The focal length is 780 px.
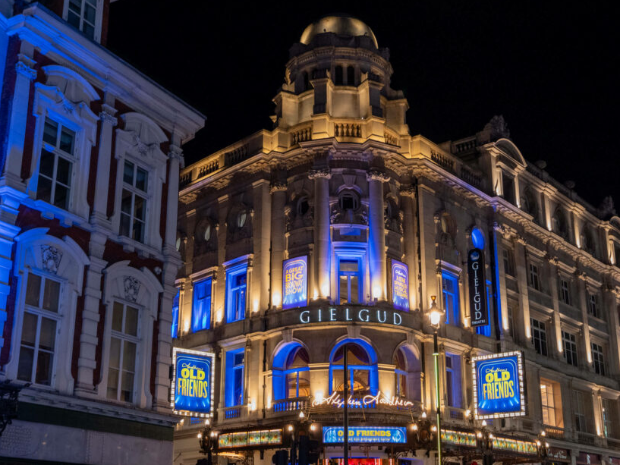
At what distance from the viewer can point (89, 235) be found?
20368 mm

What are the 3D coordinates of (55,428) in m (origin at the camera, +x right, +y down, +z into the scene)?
(-5.90, 4.56, 18.13)

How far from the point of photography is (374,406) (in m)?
33.2

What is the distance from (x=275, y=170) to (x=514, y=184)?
52.3 ft

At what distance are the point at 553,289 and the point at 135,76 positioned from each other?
110ft

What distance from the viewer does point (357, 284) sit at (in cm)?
3619

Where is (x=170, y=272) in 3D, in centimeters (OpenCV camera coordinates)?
(-407, 117, 2274)

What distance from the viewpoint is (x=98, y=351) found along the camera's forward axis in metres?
20.0

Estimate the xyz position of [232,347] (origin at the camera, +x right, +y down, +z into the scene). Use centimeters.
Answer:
(-375, 560, 3770)

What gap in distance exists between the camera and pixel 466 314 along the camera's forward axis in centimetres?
3942

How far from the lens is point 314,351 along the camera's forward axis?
34.5m

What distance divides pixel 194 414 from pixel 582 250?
3454cm

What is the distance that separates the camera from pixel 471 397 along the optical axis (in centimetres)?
3809

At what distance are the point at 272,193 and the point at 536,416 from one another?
62.3 feet

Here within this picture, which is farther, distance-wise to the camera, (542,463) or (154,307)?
(542,463)

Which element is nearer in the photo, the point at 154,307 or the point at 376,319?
the point at 154,307

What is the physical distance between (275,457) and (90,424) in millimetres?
4988

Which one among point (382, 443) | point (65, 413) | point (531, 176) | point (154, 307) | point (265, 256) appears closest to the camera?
point (65, 413)

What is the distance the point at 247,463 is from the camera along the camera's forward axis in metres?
34.9

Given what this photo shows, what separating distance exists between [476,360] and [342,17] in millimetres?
19953

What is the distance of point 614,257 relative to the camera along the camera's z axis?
5753 cm

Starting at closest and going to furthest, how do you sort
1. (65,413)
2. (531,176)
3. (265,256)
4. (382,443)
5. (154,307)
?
(65,413) → (154,307) → (382,443) → (265,256) → (531,176)

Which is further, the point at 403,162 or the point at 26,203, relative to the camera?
the point at 403,162
